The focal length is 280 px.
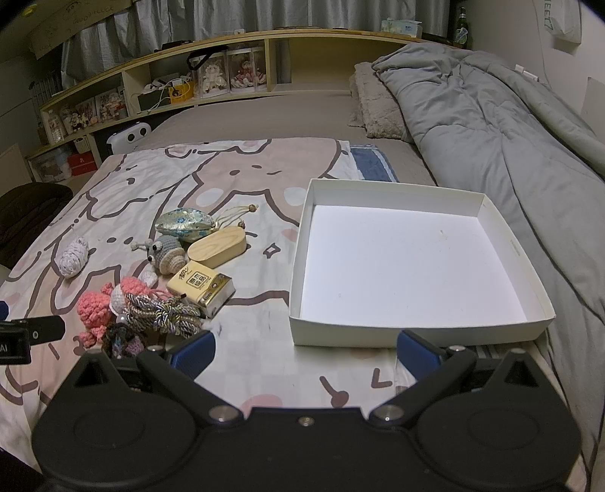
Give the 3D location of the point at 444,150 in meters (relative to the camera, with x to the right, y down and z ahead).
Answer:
(0.301, -0.249, 0.537)

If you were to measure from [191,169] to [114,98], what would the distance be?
3.599ft

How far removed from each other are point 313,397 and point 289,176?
428 mm

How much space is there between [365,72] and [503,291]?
0.888 metres

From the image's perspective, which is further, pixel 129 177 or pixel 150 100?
pixel 150 100

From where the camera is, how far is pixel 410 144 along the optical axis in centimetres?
75.7

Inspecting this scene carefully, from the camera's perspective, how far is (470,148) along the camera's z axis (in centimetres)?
49.2

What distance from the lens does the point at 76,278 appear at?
13.59 inches

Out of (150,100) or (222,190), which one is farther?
(150,100)

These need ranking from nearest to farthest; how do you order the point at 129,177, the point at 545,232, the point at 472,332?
1. the point at 472,332
2. the point at 545,232
3. the point at 129,177

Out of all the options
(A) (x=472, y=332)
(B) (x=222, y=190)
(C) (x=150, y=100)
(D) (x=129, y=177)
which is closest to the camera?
(A) (x=472, y=332)

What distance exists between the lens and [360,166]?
0.574 metres

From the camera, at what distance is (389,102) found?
748mm

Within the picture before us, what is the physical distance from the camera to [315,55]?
1114 millimetres

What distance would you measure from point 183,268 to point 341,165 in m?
0.378

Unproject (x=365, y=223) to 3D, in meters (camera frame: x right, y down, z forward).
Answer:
(0.089, -0.063, 0.436)

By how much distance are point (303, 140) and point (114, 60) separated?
59.39 inches

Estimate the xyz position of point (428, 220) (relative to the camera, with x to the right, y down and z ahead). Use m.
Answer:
(0.203, -0.073, 0.444)

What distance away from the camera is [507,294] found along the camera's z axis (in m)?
0.327

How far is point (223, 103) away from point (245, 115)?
0.246m

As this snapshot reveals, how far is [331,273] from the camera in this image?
0.363m

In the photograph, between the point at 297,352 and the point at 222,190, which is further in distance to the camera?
the point at 222,190

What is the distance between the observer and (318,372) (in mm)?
270
